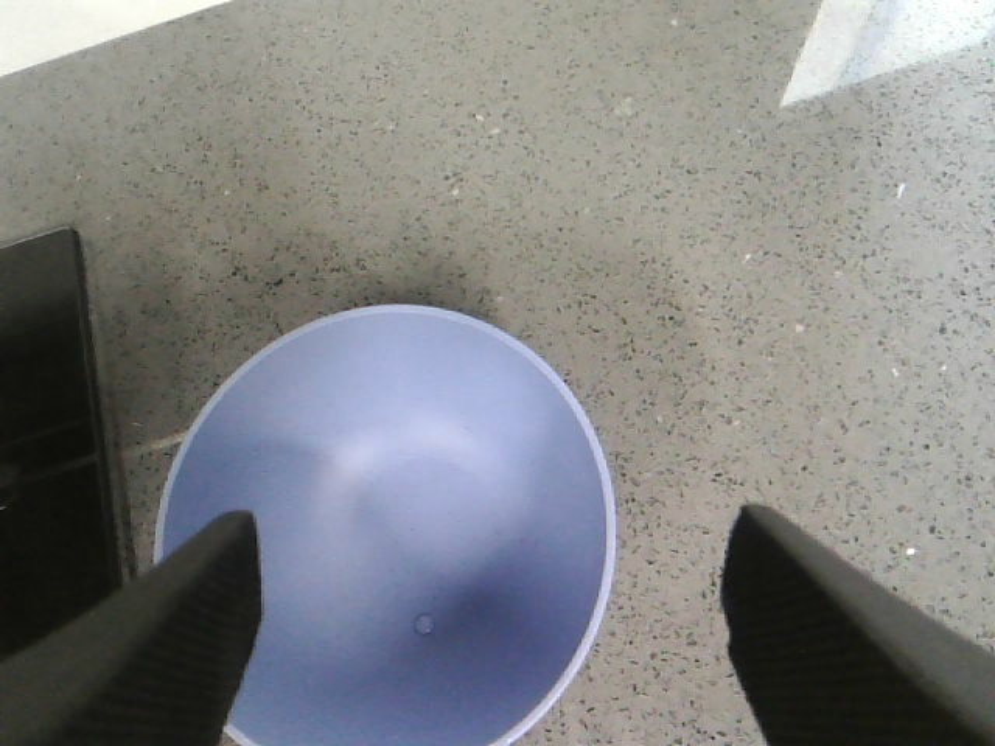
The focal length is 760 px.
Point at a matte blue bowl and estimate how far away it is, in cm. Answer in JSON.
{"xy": [415, 465], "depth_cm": 31.8}
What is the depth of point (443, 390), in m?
0.305
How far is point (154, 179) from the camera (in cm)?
38.7
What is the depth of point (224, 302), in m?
0.361
